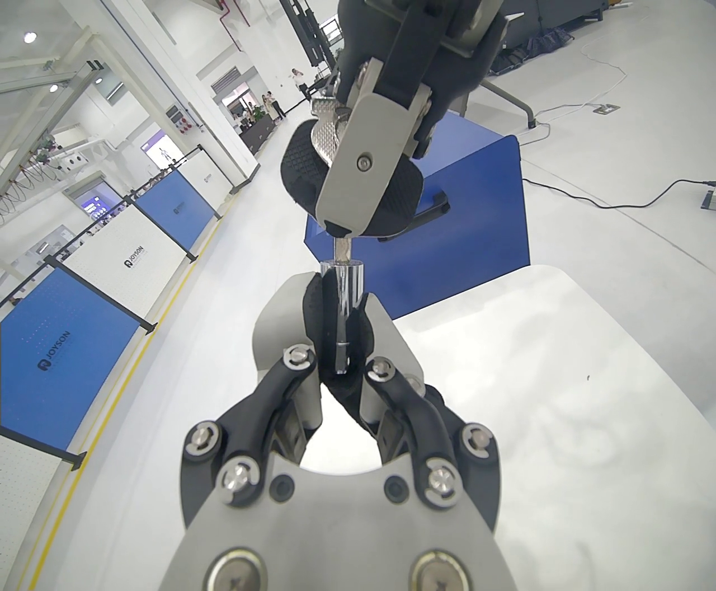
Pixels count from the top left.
What's the depth to the lock at 346,284 in cm?
=> 11.6 cm
What's the depth to the key at 344,248 in cm?
=> 11.7 cm
What's the depth to point 289,424 in cm?
=> 8.4 cm
What's the depth to point 193,160 in cm?
=> 498.1 cm
